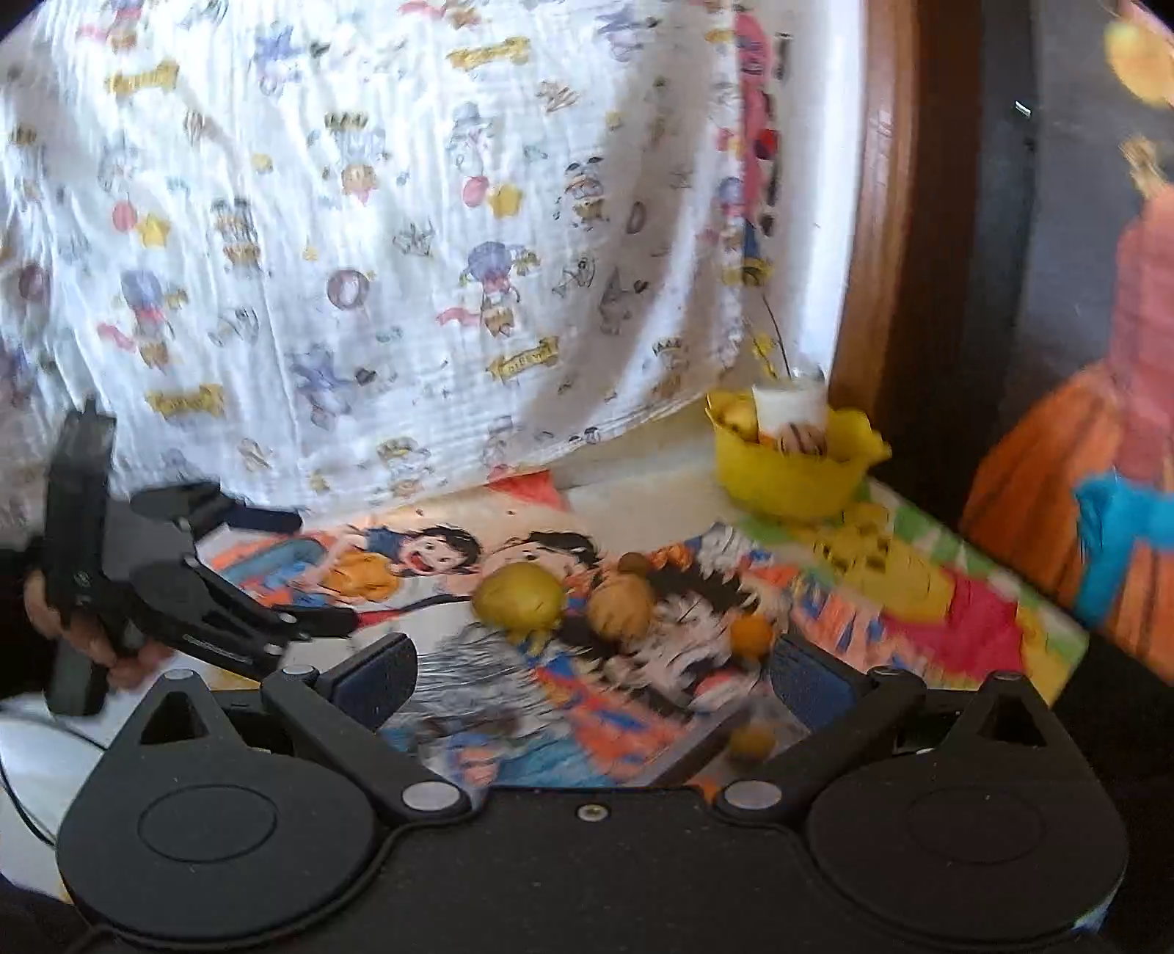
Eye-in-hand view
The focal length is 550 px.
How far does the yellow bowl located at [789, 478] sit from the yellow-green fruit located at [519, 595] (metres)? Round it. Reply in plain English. The actual distance between the yellow-green fruit located at [519, 595] and the yellow bowl located at [789, 478] is close to 0.30 metres.
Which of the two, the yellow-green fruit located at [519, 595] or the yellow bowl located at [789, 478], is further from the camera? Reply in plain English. Comparing how far the yellow-green fruit located at [519, 595] and the yellow bowl located at [789, 478] are from the camera, the farther is the yellow bowl.
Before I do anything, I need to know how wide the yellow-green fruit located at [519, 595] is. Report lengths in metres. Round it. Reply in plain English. From the image, the width of the yellow-green fruit located at [519, 595] is estimated at 0.07 metres.
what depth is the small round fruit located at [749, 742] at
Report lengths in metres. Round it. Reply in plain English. Measured from the camera, the small round fruit located at [749, 742] is 0.32 metres away.
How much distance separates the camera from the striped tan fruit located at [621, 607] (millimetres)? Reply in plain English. Along the camera's viewing axis, the striped tan fruit located at [621, 607] is 401 millimetres out.
